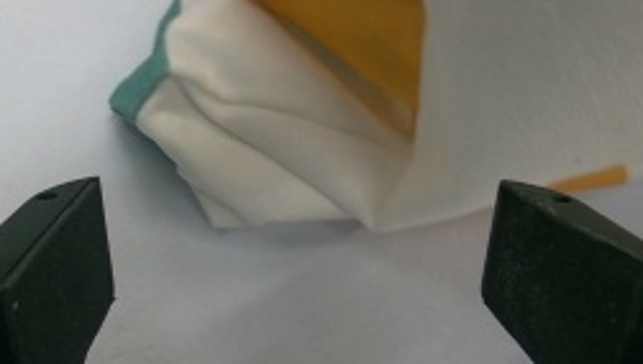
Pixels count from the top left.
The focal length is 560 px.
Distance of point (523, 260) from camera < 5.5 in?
Yep.

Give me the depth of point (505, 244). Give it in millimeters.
~105 mm.

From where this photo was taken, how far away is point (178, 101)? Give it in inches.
~6.7 in.

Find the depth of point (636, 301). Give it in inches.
~3.0 in.

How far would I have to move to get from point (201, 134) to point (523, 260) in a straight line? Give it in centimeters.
~10.4 cm.

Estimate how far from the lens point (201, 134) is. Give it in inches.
~6.7 in.

